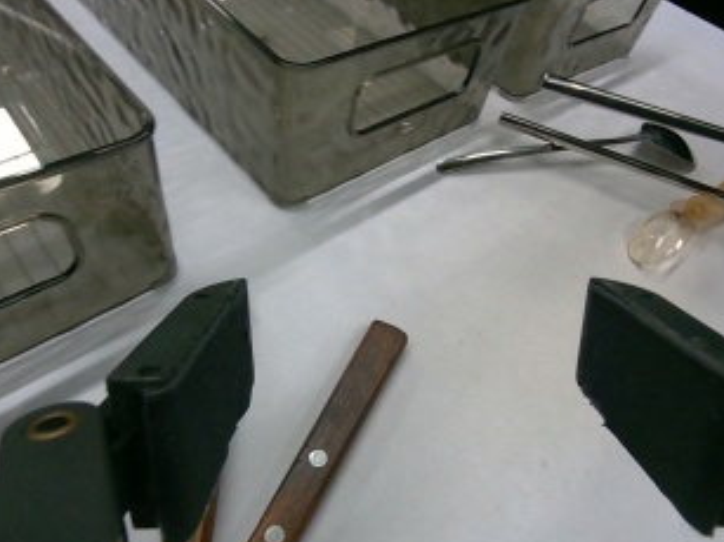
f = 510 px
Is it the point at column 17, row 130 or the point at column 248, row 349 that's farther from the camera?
The point at column 17, row 130.
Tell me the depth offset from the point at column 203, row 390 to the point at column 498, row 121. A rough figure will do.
24 cm.
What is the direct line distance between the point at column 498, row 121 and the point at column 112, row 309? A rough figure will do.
24 cm.
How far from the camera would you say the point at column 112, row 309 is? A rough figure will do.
20 cm.
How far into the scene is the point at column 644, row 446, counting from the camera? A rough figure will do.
8 cm.
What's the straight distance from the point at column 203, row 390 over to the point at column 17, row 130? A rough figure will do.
24 cm.
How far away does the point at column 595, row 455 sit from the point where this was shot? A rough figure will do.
19 cm.
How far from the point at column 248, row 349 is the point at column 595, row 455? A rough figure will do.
16 cm.
